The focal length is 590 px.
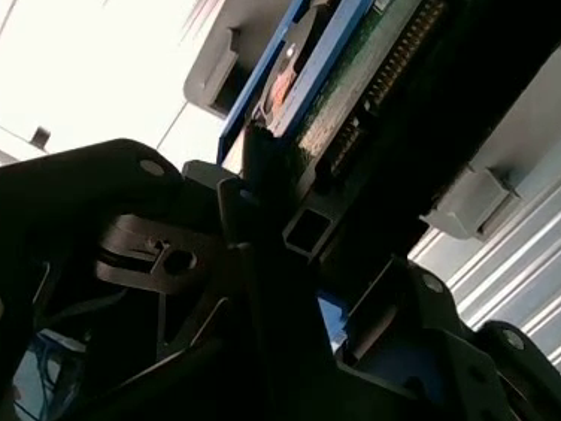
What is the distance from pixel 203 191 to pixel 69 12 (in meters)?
0.235

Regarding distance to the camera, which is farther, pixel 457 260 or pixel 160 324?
pixel 457 260

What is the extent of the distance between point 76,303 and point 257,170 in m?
0.057

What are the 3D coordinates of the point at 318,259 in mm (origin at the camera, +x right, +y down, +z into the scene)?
(8, 10, 126)

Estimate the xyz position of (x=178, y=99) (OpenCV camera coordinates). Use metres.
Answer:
(-0.058, -0.063, 0.337)

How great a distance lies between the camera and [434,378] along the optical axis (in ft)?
0.310

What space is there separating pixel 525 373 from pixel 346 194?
0.049 metres

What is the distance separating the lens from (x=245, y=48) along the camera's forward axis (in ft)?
1.025

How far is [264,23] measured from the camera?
0.308 meters

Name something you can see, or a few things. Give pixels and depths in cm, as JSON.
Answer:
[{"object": "disk", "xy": [414, 38], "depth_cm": 11.1}]

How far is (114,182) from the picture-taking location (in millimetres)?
104

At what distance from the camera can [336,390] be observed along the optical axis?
7.9 centimetres

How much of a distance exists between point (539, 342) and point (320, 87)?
0.376m

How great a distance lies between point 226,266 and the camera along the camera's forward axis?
10.1cm

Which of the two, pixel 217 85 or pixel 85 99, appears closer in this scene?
pixel 217 85

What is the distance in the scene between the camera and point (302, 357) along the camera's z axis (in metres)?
0.081

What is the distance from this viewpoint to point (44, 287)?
96 millimetres

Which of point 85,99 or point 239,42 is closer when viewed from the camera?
point 239,42
